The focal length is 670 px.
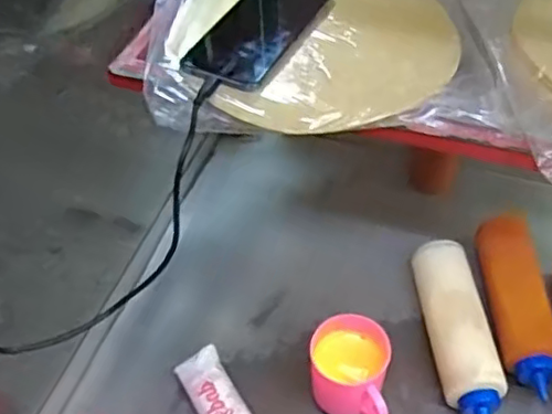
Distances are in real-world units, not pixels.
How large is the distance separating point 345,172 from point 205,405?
34.1cm

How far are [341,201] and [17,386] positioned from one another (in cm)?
40.9

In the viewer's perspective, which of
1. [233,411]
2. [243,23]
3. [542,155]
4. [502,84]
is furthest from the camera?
[243,23]

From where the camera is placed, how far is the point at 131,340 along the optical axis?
72.8cm

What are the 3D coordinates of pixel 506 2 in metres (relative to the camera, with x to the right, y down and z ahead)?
(0.218, -0.194, 0.618)

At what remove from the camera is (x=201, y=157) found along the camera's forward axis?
903 millimetres

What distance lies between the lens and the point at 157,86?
0.579 meters

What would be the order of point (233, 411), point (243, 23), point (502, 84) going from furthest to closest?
point (243, 23) > point (233, 411) > point (502, 84)

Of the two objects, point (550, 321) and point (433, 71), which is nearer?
point (433, 71)

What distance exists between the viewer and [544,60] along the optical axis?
54.6cm

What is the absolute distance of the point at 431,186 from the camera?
0.850 meters

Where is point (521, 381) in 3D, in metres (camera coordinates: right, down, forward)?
(0.239, 0.170, 0.639)

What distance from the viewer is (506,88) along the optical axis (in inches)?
21.20

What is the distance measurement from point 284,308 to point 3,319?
11.39 inches

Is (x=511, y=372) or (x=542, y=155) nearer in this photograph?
(x=542, y=155)

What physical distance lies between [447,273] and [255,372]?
8.76 inches

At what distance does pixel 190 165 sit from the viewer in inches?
34.95

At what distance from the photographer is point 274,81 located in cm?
57.3

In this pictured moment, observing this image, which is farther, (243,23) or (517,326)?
(243,23)

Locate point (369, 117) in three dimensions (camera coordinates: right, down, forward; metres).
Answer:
(0.076, -0.073, 0.544)

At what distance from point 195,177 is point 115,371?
0.275 metres

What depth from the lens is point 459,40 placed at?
0.608 metres

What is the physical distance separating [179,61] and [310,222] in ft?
0.994
